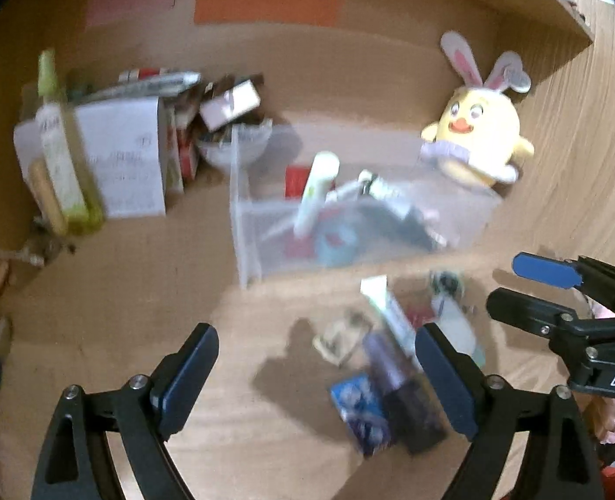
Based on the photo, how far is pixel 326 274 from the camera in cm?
23.2

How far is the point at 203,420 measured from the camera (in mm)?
133

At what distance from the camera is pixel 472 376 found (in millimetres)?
66

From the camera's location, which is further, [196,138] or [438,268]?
[196,138]

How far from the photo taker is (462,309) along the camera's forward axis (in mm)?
211

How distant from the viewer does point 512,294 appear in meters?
0.110

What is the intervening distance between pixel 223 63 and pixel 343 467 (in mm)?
456

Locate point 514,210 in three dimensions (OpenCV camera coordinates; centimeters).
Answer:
(36.4, -7.2, 36.9)

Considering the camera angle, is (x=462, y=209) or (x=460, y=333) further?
(x=462, y=209)

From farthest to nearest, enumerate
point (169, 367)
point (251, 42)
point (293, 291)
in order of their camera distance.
point (251, 42) > point (293, 291) > point (169, 367)

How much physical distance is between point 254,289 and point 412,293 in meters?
0.136

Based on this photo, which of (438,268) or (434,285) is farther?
(438,268)

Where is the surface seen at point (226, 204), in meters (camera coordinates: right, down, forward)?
(-0.093, -0.052, 0.296)

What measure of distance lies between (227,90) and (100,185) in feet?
0.623

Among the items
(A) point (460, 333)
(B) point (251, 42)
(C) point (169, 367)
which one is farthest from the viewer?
(B) point (251, 42)

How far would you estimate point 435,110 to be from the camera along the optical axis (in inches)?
16.28

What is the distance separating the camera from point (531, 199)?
33.9 centimetres

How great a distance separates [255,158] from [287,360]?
229 millimetres

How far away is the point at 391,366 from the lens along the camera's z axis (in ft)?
0.496

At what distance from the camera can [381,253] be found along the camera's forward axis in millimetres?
237

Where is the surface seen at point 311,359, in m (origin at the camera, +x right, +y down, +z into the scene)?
(0.002, 0.074, 0.173)

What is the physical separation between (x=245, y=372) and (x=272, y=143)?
242 millimetres

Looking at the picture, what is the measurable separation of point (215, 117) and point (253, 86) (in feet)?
0.246
